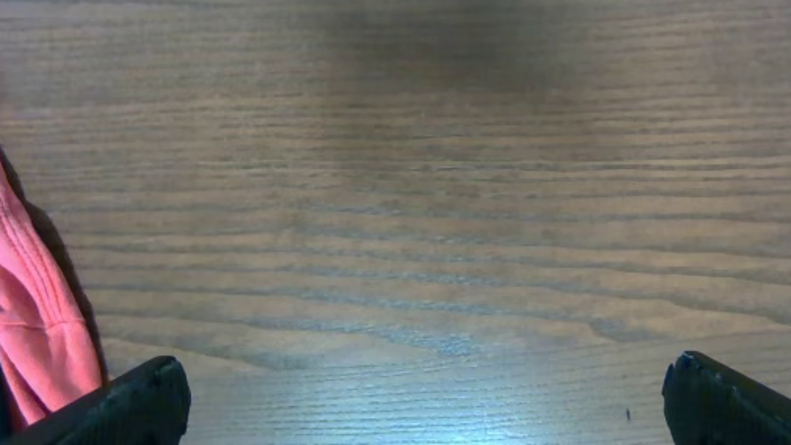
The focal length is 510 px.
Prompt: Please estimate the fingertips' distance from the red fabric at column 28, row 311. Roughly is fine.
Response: About 0.24 meters

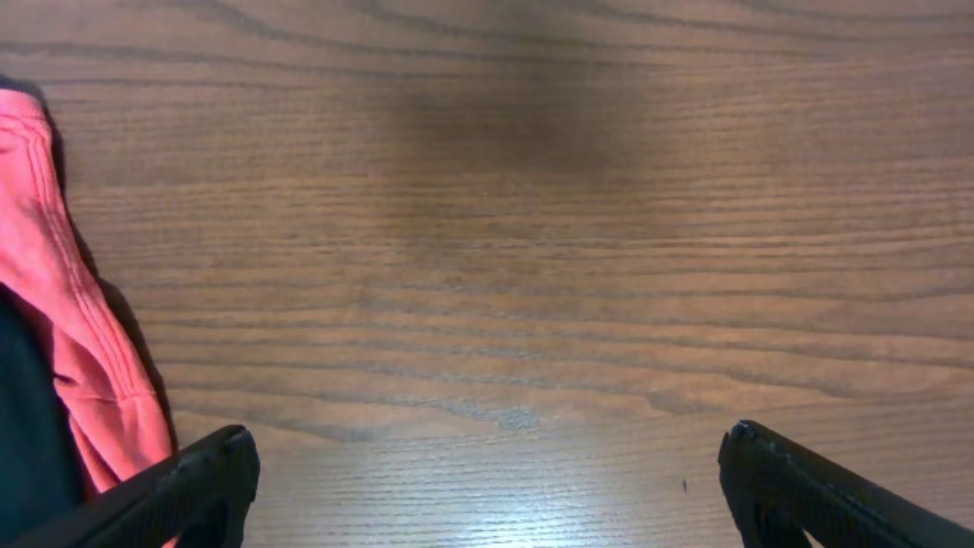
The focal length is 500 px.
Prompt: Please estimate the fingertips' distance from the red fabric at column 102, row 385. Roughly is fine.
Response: About 0.24 meters

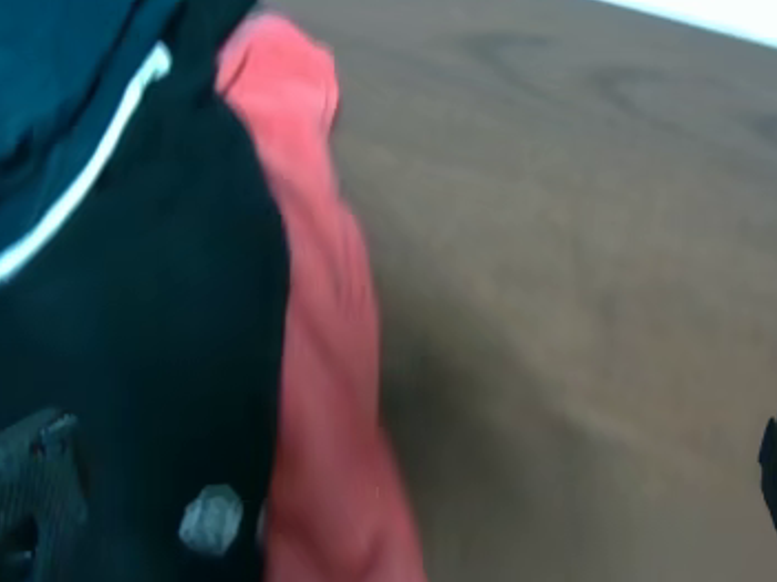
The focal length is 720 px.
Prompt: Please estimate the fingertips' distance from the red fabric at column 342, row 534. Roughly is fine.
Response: About 0.18 meters

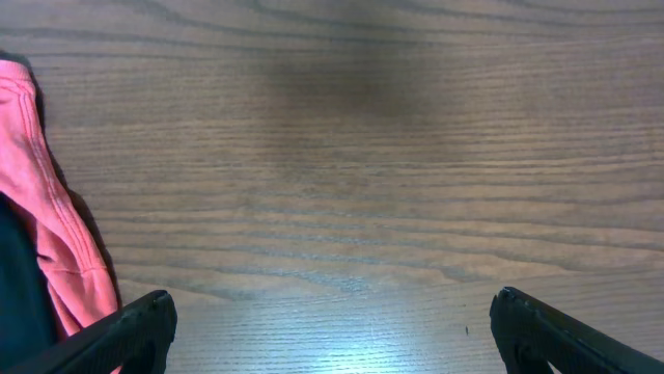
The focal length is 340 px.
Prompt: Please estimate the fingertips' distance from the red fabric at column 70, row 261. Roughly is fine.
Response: About 0.24 meters

